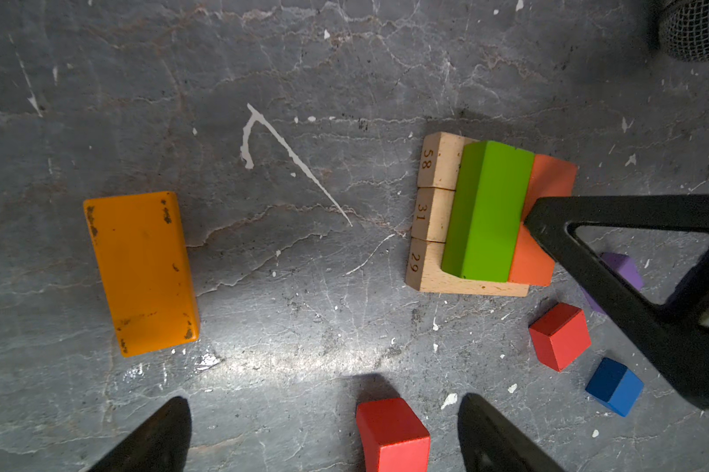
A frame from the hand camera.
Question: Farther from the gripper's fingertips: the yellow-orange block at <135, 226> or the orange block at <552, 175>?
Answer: orange block

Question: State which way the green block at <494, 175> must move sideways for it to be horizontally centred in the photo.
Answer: left

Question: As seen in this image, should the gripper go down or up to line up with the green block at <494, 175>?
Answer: up

